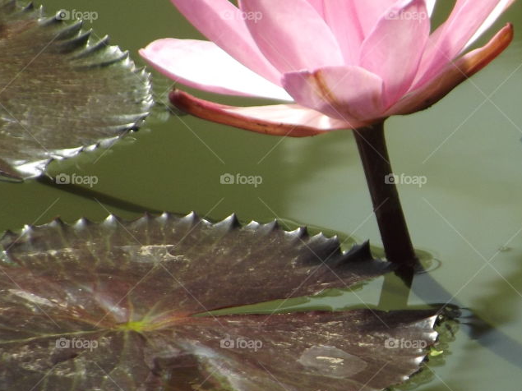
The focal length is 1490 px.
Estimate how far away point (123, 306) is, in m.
0.597
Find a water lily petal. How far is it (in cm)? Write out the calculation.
Pixel: (261, 116)
Edges: (172, 103), (351, 126)
Size in the image = √((351 - 172)² + (126 - 103)²) = 180 px
Physical size ≈ 7.1 cm
Depth = focal length × physical size / size in the image = 1490 × 7.1 / 180 = 58.8 cm
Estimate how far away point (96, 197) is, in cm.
70.2
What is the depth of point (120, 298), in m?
0.601
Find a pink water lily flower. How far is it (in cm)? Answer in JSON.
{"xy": [339, 18], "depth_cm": 57.7}
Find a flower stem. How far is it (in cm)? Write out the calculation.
Pixel: (385, 200)
Edges: (367, 129), (408, 282)
Size in the image = √((408 - 367)² + (282 - 129)²) = 158 px
Physical size ≈ 6.7 cm
Depth = focal length × physical size / size in the image = 1490 × 6.7 / 158 = 63.2 cm
